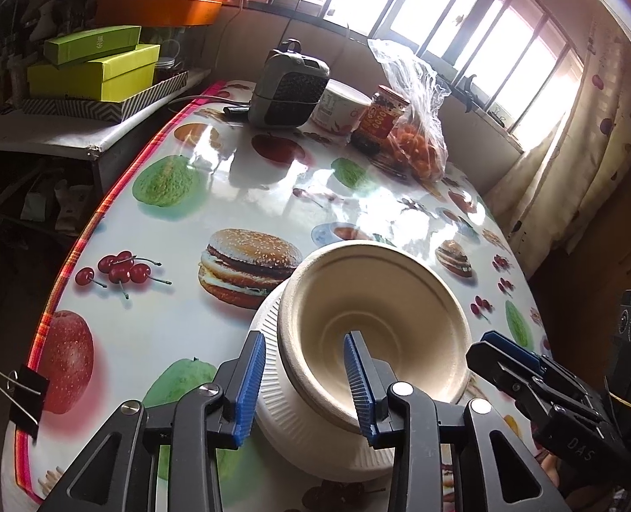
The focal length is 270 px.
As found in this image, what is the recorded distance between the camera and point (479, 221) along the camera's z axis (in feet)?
1.75

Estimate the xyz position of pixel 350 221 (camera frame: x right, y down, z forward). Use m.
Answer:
(0.043, -0.043, 0.324)

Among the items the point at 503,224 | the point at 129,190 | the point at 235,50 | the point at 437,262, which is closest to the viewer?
the point at 129,190

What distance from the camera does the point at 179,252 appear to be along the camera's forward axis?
0.21 m

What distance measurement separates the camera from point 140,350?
148 mm

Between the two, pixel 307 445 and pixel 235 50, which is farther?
pixel 235 50

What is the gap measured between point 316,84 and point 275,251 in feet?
0.94

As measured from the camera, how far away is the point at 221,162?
0.30 meters

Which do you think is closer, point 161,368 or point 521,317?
point 161,368

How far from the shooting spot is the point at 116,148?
31.8 centimetres

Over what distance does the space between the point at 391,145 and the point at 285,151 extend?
0.818ft

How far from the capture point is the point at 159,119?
16.39 inches

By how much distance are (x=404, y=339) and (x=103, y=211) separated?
0.968ft

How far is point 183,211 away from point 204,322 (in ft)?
0.38

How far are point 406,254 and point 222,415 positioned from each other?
16.5 cm

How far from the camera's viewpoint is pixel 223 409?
0.227ft

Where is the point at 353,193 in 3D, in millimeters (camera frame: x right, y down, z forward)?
(53, -87, 366)

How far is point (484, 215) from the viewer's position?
55.8cm

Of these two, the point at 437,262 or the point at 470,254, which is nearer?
the point at 437,262

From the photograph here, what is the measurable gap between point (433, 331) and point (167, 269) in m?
0.21

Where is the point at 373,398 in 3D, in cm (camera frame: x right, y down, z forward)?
(1.8, 4.2, 7.0)

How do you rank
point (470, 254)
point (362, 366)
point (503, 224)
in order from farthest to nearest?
point (503, 224) → point (470, 254) → point (362, 366)

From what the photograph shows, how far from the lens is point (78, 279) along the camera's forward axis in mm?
152
